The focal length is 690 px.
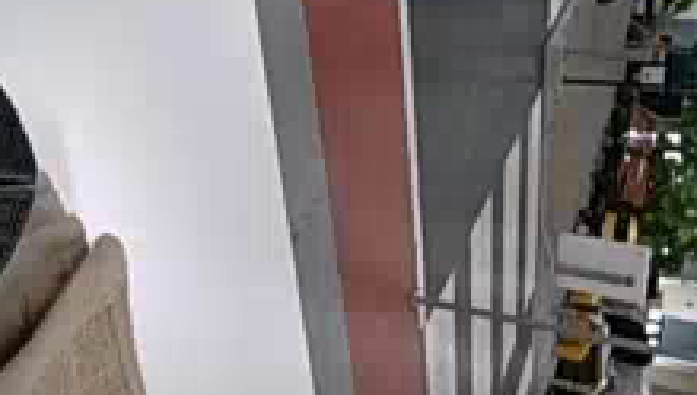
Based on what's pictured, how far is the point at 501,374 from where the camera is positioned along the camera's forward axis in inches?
243.83

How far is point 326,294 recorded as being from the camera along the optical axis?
8.683 ft

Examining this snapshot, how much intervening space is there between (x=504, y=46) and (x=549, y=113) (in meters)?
2.028

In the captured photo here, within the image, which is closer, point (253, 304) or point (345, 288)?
point (253, 304)

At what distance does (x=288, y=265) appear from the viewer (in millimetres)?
512

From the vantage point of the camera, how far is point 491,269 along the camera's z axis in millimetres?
5379

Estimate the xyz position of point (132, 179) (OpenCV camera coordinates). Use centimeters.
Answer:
(-11.2, -0.9, 34.7)

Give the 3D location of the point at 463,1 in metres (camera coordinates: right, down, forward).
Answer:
(0.620, -1.084, 3.893)

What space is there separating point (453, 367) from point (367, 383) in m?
1.571

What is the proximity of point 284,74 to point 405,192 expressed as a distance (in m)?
1.351

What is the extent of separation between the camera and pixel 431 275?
154.29 inches

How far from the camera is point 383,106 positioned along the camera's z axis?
2979mm

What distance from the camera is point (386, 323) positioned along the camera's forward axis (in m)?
3.331

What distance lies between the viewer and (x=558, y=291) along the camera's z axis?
8.252m

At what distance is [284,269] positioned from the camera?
0.510 m

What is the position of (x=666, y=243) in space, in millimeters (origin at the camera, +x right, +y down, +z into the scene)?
(4418, 643, 10295)

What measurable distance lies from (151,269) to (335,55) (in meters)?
2.177

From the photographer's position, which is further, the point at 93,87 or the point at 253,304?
the point at 253,304

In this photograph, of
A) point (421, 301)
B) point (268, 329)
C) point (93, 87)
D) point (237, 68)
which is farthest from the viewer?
point (421, 301)

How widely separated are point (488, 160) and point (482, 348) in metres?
1.472

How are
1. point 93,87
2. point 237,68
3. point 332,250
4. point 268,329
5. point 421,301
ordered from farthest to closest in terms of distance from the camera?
point 421,301, point 332,250, point 268,329, point 237,68, point 93,87

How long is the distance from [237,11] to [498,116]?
4.708 metres
